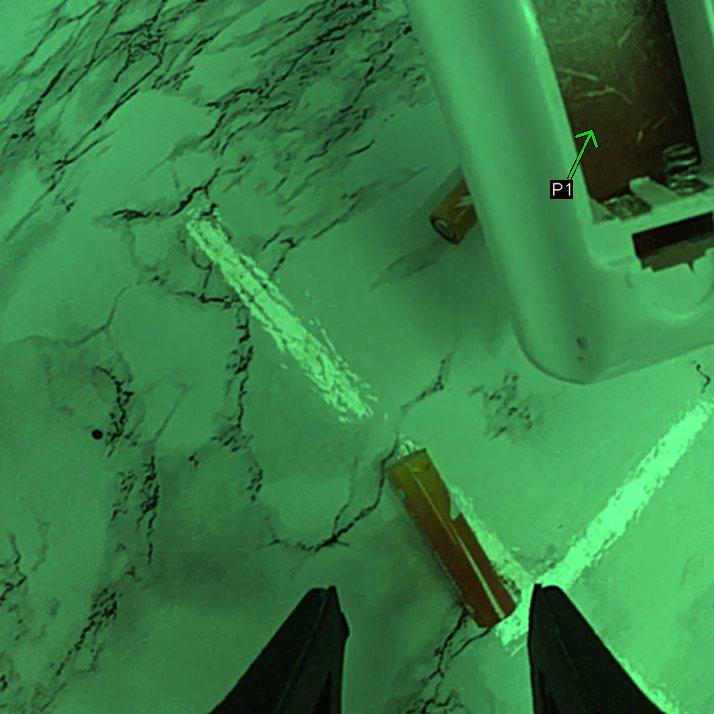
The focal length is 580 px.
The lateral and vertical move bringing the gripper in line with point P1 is 2.2 centimetres to the right and 7.9 centimetres up.
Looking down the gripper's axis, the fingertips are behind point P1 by 1.8 centimetres.
